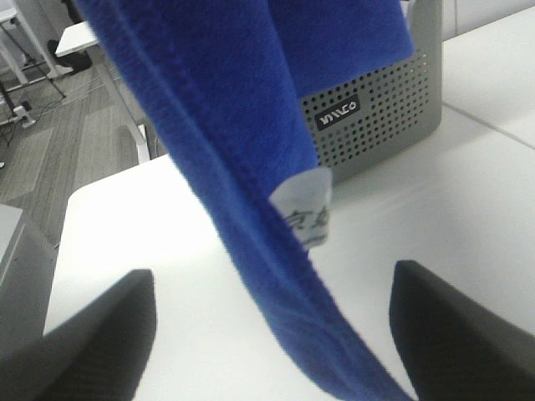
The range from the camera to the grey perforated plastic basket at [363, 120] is 49.6 cm.
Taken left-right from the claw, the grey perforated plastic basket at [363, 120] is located 12.1 cm to the right.
